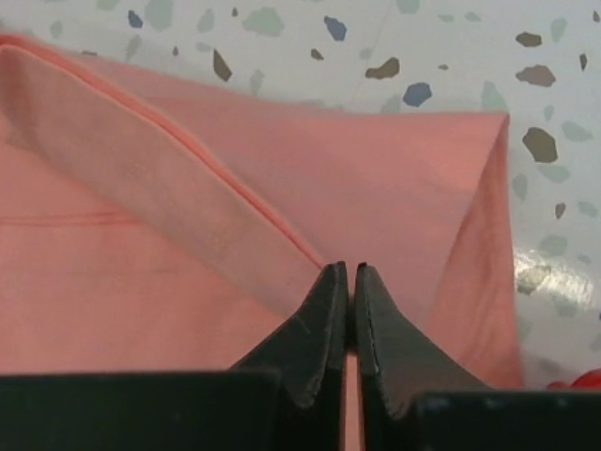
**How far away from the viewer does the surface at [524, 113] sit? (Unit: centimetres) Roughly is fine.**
29 centimetres

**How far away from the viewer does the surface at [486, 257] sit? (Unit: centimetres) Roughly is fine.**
28 centimetres

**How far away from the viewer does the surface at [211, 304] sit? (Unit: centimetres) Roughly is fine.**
29 centimetres

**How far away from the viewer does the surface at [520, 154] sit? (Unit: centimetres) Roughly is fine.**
29 centimetres

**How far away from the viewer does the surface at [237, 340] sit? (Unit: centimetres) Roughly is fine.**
29 centimetres

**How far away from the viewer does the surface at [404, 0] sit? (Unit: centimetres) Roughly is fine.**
30 centimetres

